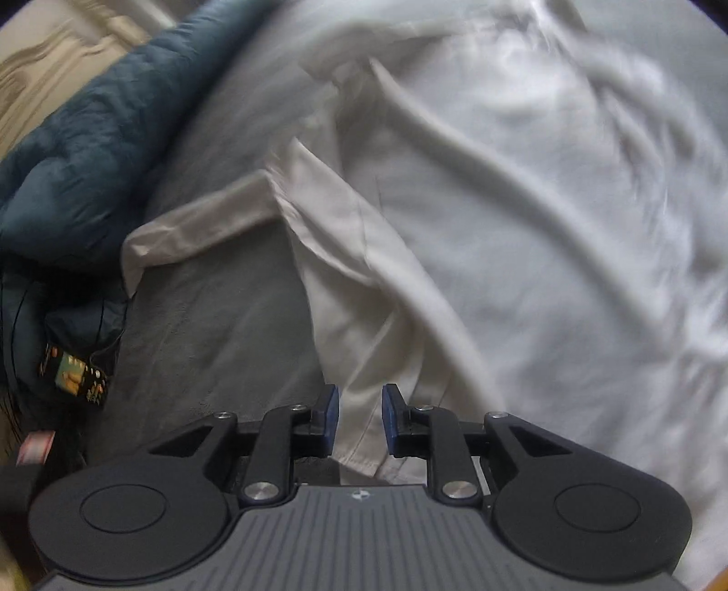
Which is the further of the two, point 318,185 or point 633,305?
point 318,185

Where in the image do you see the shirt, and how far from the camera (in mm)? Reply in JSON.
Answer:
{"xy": [501, 190], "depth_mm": 216}

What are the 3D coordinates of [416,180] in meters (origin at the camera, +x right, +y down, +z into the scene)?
(0.039, -0.106, 0.256)

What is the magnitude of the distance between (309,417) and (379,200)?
21.4 cm

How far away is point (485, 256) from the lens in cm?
20.9

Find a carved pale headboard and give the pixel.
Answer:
[54,72]

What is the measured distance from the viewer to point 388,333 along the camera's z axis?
201mm

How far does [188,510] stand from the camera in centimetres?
4.6

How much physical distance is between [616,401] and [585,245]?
0.095 metres

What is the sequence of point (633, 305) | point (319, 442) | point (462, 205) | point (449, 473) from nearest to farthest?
point (449, 473)
point (319, 442)
point (633, 305)
point (462, 205)

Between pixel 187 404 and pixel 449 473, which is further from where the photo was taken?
pixel 187 404

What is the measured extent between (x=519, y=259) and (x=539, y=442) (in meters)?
0.150

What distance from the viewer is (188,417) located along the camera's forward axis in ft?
1.020

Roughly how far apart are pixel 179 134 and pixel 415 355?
75.2 cm

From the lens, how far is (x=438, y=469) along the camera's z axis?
0.063m

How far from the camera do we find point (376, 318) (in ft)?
0.701

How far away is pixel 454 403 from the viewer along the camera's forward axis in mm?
180

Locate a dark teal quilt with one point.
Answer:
[91, 150]

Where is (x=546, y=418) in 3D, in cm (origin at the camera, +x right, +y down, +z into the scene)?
(10.0, 5.9, 16.3)

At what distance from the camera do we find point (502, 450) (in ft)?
0.230
